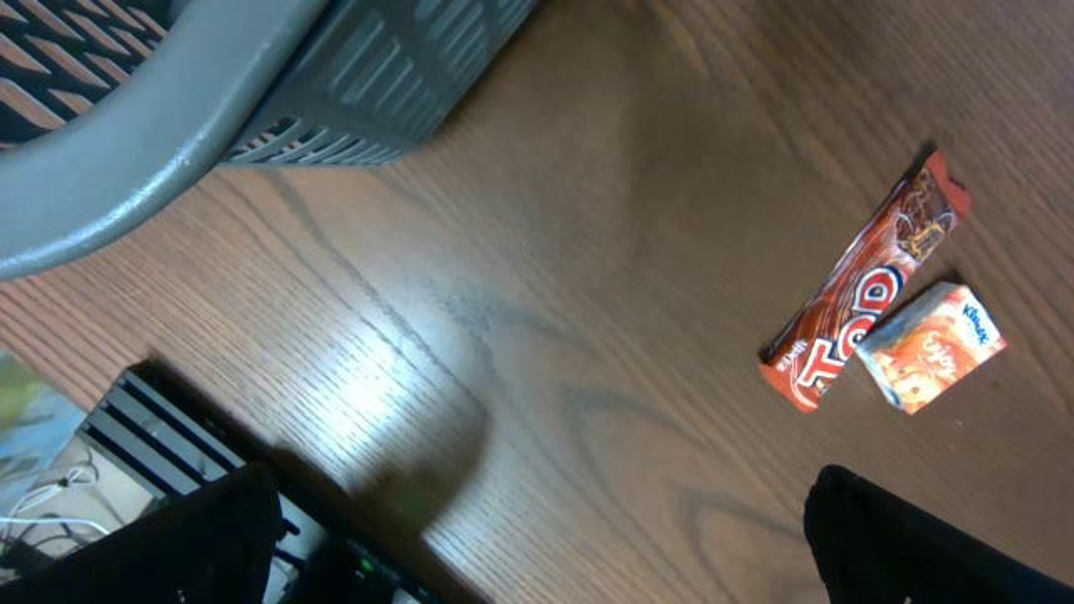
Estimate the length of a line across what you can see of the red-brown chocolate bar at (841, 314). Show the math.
Physical size ≈ 17.1 cm
Edges: (780, 391), (949, 178)
Size in pixels = √((949 − 780)² + (391 − 178)²) = 272 px
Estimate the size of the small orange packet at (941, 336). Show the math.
Physical size ≈ 7.7 cm
Edges: (878, 383), (982, 307)
Size in pixels = √((982 − 878)² + (383 − 307)²) = 129 px
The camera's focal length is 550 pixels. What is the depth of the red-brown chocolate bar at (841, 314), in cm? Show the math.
Depth = focal length × physical size ÷ size in pixels = 550 × 17.1 ÷ 272 = 34.6 cm
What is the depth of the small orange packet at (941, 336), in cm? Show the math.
Depth = focal length × physical size ÷ size in pixels = 550 × 7.7 ÷ 129 = 32.8 cm
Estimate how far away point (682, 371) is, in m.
0.370
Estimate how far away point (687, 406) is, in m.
0.373
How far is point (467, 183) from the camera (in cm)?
35.6
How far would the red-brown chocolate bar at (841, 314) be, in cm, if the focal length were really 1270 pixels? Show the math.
Depth = focal length × physical size ÷ size in pixels = 1270 × 17.1 ÷ 272 = 79.8 cm
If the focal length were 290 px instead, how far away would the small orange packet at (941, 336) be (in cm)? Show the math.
Depth = focal length × physical size ÷ size in pixels = 290 × 7.7 ÷ 129 = 17.3 cm
